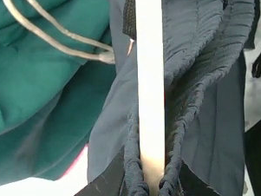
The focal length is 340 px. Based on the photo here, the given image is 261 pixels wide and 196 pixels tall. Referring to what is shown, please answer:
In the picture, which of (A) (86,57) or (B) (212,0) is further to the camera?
(A) (86,57)

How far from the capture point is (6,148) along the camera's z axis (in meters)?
0.343

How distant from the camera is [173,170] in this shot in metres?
0.105

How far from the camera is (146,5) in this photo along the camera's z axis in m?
0.093

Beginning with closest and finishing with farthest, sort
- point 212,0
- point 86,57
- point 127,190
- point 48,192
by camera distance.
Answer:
point 127,190 → point 212,0 → point 86,57 → point 48,192

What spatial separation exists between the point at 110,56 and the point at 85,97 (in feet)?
0.329

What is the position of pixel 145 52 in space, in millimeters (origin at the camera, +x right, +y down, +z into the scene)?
(4, -12, 95)

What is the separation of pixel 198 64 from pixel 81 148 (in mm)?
414

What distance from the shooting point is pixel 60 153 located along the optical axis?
0.457 m

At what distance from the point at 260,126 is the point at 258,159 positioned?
0.051 meters

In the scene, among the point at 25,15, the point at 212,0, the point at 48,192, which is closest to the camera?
the point at 212,0

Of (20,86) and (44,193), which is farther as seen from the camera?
(44,193)

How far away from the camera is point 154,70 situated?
95 millimetres

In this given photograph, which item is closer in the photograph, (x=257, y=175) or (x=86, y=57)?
(x=86, y=57)

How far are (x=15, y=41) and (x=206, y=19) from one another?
0.736 ft

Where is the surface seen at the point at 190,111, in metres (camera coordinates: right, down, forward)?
(0.022, 0.005, 0.124)

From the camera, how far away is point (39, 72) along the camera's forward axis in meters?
0.330

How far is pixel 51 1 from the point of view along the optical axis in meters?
0.354

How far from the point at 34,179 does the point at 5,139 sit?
25.3 cm

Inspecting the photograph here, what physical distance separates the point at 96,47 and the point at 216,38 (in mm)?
262

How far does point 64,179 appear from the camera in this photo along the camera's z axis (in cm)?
54.9

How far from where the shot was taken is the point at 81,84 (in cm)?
50.5

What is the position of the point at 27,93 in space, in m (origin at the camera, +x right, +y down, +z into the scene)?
(-0.090, -0.003, 0.309)
